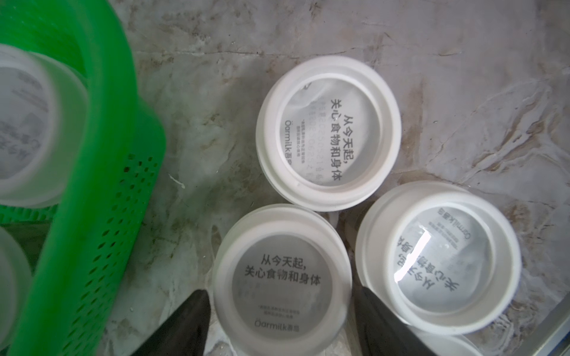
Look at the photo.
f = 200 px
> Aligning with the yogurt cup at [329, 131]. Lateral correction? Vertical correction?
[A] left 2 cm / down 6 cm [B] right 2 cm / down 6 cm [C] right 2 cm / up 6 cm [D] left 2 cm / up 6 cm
C
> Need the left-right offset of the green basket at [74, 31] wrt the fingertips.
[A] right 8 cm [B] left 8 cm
B
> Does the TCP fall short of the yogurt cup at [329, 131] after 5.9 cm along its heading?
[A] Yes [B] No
B
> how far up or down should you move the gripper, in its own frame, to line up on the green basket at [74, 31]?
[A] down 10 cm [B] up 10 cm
B
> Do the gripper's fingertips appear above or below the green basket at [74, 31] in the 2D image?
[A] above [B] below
B
